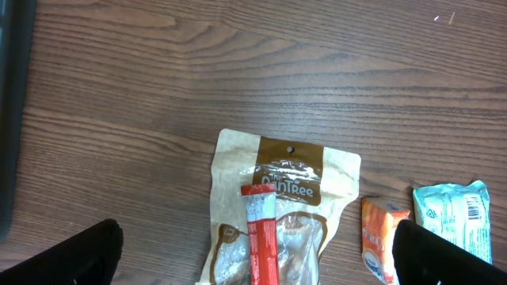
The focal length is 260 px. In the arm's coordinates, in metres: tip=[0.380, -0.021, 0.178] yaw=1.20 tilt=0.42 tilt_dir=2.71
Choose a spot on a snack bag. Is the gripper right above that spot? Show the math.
Snack bag: at (312, 170)
Where the gripper would land: (249, 171)
Gap right in the picture ≈ 0.064 m
Gap up in the picture ≈ 0.000 m
Picture right, in the arm's axes = (cos(yaw), sin(yaw)) = (cos(1.20), sin(1.20)) = (0.362, 0.932)
Picture up, in the arm's axes = (-sin(yaw), cos(yaw)) = (-0.932, 0.362)
Move = gap right * picture right + gap up * picture up = 0.064 * (0.362, 0.932) + 0.000 * (-0.932, 0.362) = (0.023, 0.060) m
New position = tip + move = (0.380, -0.021) + (0.023, 0.060) = (0.403, 0.039) m
Distance to move = sqrt(0.023^2 + 0.060^2) = 0.064 m
Lined up (within 0.02 m)? 0.064 >= 0.02, so no
